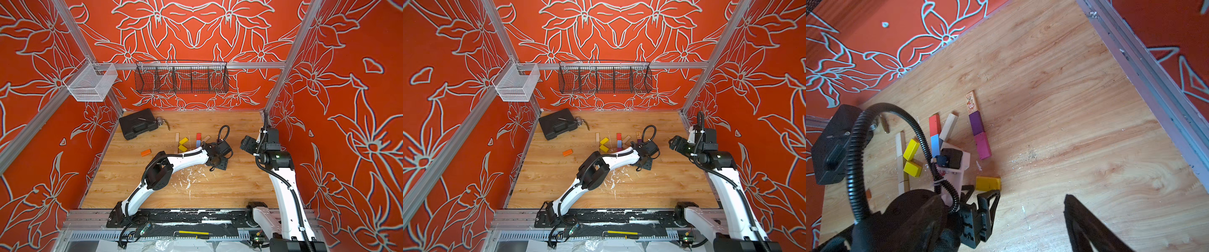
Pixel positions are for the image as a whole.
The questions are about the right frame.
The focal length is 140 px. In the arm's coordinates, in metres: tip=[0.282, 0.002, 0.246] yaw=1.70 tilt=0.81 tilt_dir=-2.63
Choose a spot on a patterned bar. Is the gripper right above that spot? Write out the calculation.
Patterned bar: pixel (972, 103)
Spot straight below the gripper: (1044, 177)
Gap right in the image: about -0.181 m
Gap up in the image: about 0.182 m
Image right, in the arm's axes = (cos(yaw), sin(yaw)) = (cos(1.70), sin(1.70)) = (-0.129, 0.992)
Image up, in the arm's axes = (-sin(yaw), cos(yaw)) = (-0.992, -0.129)
Move = gap right * image right + gap up * image up = -0.181 * (-0.129, 0.992) + 0.182 * (-0.992, -0.129) = (-0.157, -0.203) m
Goal = tip + move = (0.282, 0.002) + (-0.157, -0.203) = (0.125, -0.201) m
Distance to move = sqrt((-0.157)^2 + (-0.203)^2) = 0.257 m
Lined up (within 0.02 m)? 0.257 >= 0.02, so no
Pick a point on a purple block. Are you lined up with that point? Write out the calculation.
Purple block: pixel (976, 123)
Spot straight below the gripper: (1044, 177)
Gap right in the image: about -0.165 m
Gap up in the image: about 0.125 m
Image right, in the arm's axes = (cos(yaw), sin(yaw)) = (cos(1.70), sin(1.70)) = (-0.129, 0.992)
Image up, in the arm's axes = (-sin(yaw), cos(yaw)) = (-0.992, -0.129)
Move = gap right * image right + gap up * image up = -0.165 * (-0.129, 0.992) + 0.125 * (-0.992, -0.129) = (-0.103, -0.180) m
Goal = tip + move = (0.282, 0.002) + (-0.103, -0.180) = (0.179, -0.178) m
Distance to move = sqrt((-0.103)^2 + (-0.180)^2) = 0.207 m
Lined up (within 0.02 m)? 0.207 >= 0.02, so no
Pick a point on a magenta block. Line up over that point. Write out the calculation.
Magenta block: pixel (983, 145)
Spot straight below the gripper: (1044, 177)
Gap right in the image: about -0.141 m
Gap up in the image: about 0.070 m
Image right, in the arm's axes = (cos(yaw), sin(yaw)) = (cos(1.70), sin(1.70)) = (-0.129, 0.992)
Image up, in the arm's axes = (-sin(yaw), cos(yaw)) = (-0.992, -0.129)
Move = gap right * image right + gap up * image up = -0.141 * (-0.129, 0.992) + 0.070 * (-0.992, -0.129) = (-0.051, -0.149) m
Goal = tip + move = (0.282, 0.002) + (-0.051, -0.149) = (0.231, -0.147) m
Distance to move = sqrt((-0.051)^2 + (-0.149)^2) = 0.157 m
Lined up already (within 0.02 m)? 0.157 >= 0.02, so no
